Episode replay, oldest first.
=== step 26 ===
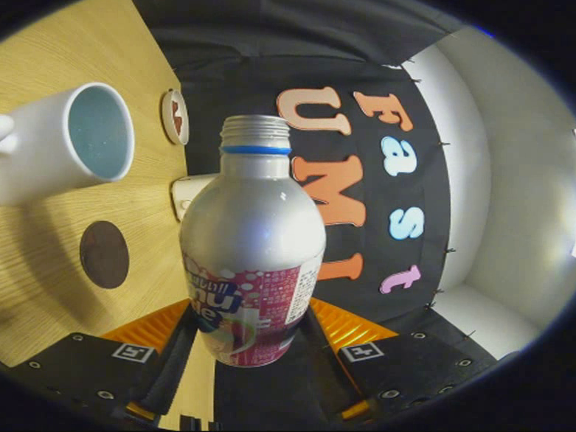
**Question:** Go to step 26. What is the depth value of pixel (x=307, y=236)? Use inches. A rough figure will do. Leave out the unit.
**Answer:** 4

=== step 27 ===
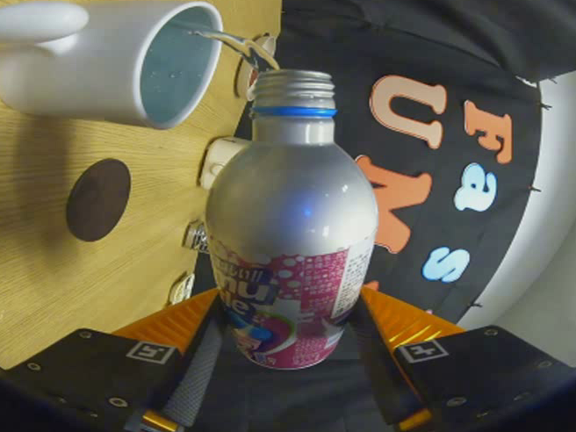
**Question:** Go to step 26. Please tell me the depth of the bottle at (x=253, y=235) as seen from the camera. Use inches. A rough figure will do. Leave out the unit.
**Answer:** 3

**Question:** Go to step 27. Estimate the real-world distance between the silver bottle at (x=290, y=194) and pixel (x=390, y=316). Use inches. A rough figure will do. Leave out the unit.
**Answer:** 3

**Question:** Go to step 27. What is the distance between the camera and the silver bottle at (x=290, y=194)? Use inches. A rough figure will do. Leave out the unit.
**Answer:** 3

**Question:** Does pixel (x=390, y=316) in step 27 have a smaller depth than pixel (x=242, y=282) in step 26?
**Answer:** No.

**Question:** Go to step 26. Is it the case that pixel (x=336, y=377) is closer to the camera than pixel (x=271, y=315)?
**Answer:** Yes.

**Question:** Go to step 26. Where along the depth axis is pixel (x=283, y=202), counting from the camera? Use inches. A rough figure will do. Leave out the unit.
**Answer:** 4

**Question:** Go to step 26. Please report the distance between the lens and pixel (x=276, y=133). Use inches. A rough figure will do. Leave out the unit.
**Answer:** 4

